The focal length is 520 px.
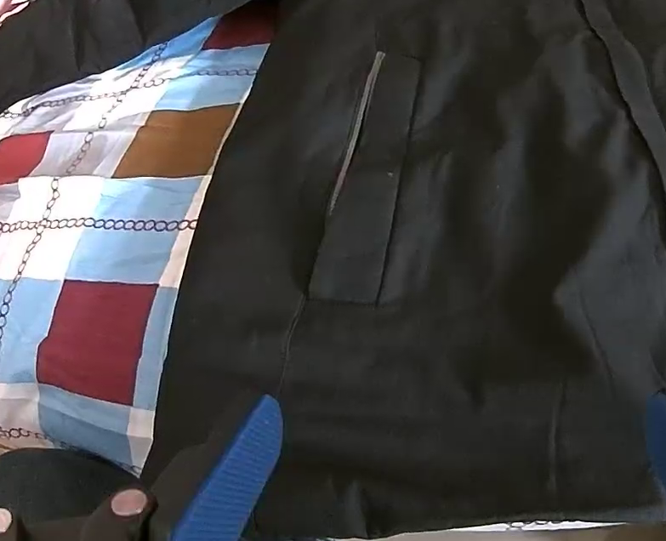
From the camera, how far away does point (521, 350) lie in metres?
0.203

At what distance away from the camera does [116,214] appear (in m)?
0.318

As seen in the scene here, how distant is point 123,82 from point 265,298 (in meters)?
0.277

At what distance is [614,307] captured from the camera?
0.669 ft

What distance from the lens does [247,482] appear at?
98 mm

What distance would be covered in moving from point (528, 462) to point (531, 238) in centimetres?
10.5

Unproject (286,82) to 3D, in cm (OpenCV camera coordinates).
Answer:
(-3.4, -11.8, 32.1)

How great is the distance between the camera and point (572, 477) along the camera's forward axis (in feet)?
0.556

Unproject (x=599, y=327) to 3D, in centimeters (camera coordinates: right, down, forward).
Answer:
(11.1, 2.6, 20.0)

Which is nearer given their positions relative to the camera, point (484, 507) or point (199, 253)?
point (484, 507)

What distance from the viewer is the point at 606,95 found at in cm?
27.5

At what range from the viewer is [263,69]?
345 mm

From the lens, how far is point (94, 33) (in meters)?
0.389

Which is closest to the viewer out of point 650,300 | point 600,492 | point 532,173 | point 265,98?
point 600,492

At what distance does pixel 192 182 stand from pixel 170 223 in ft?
0.108

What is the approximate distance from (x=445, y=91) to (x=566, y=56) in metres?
0.088

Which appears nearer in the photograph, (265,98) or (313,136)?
(313,136)

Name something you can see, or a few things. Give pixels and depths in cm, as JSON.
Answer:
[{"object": "checked-quilt bed", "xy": [70, 243], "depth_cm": 31.1}, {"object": "long black padded jacket", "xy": [537, 175], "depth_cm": 24.7}]
